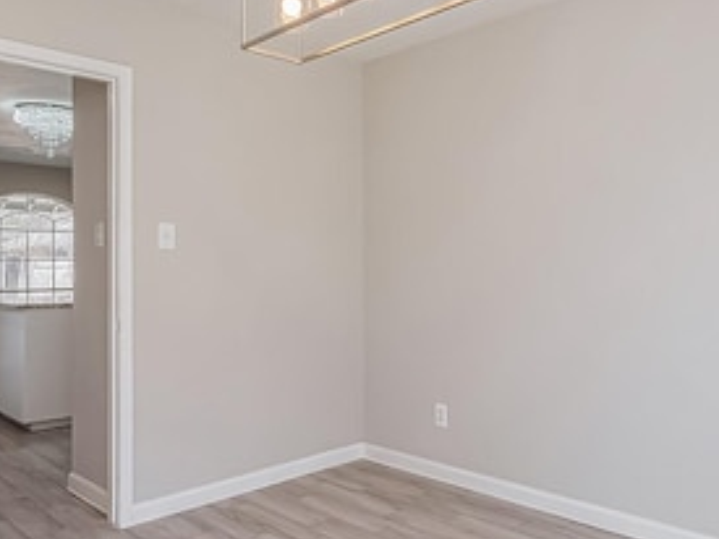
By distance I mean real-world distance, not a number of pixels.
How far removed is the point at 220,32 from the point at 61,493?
2.62 m

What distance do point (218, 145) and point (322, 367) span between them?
1.44 meters

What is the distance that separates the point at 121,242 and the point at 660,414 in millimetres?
2589

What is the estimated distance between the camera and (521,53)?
136 inches

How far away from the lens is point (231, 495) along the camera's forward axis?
12.2 ft

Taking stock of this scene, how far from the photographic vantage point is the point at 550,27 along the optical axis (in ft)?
10.9

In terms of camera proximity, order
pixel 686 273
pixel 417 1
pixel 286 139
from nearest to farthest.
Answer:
pixel 686 273 → pixel 417 1 → pixel 286 139

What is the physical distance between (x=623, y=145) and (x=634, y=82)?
280mm

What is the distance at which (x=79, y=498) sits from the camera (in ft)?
12.3

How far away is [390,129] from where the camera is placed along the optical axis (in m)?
4.19

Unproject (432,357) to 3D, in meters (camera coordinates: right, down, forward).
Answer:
(0.44, 0.50, 3.95)

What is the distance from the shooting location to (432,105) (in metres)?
3.92

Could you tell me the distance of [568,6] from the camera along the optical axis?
3234 millimetres

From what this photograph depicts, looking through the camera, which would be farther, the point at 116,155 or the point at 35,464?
the point at 35,464

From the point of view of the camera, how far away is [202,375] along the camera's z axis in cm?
363

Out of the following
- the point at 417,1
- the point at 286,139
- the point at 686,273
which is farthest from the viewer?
the point at 286,139

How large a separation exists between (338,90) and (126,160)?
146 cm

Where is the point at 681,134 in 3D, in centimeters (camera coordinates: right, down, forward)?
(138, -58, 283)

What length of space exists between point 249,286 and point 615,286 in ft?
6.31

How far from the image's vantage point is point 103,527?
3372mm

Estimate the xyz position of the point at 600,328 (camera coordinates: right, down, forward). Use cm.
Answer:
(114, 27, 315)

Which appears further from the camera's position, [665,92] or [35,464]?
[35,464]

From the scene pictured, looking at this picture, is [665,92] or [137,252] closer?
[665,92]
